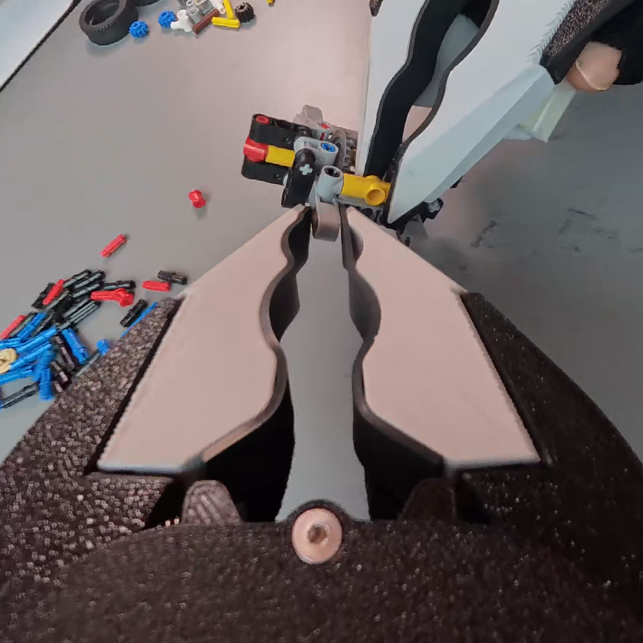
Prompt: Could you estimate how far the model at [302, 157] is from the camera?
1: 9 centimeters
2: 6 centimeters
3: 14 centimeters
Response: 3

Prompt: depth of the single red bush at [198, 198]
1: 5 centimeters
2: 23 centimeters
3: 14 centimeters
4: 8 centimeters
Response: 2

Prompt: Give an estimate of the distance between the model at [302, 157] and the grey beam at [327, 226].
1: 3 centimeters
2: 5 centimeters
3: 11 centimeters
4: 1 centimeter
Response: 1

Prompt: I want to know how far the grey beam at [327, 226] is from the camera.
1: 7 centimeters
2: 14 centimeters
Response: 2

